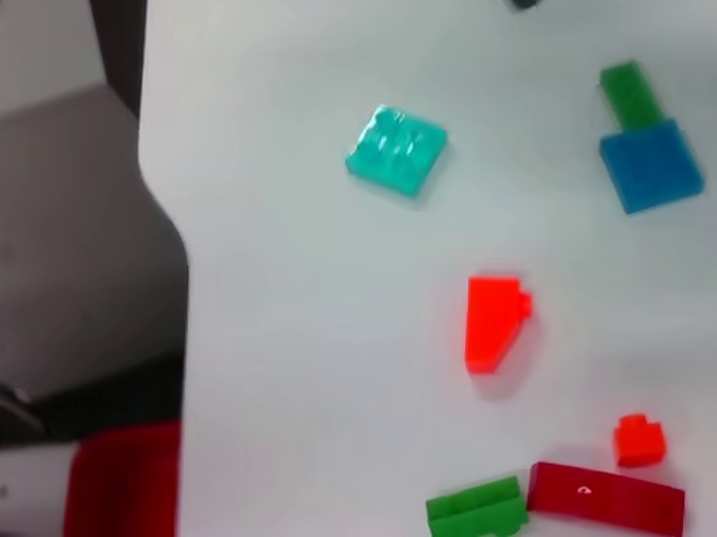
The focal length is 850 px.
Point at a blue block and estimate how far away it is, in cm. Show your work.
Pixel: (654, 170)
Edge pixels: (611, 177), (691, 153)
Span in pixels = sqrt((691 - 611)**2 + (177 - 153)**2) = 84 px
Physical span ~ 3.3 cm
Distance from the camera = focal length * physical span / span in pixels = 850 * 3.3 / 84 = 33.4 cm
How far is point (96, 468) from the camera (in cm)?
73.8
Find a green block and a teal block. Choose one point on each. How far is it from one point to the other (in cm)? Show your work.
Green block: pixel (625, 85), depth ~ 35.4 cm
Teal block: pixel (396, 151), depth ~ 34.8 cm
Difference in the image plane ~ 9.8 cm
Depth difference = 35.4 - 34.8 = 0.6 cm
Straight-line distance = sqrt(difference in the image plane**2 + depth difference**2) = sqrt(9.8**2 + 0.6**2) = 9.8 cm
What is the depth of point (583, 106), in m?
0.362
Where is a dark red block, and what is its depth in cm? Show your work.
Pixel: (563, 491)
Edge pixels: (530, 484), (683, 513)
Span in pixels = sqrt((683 - 530)**2 + (513 - 484)**2) = 156 px
Physical span ~ 4.9 cm
Distance from the camera = focal length * physical span / span in pixels = 850 * 4.9 / 156 = 26.7 cm
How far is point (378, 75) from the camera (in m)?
0.380
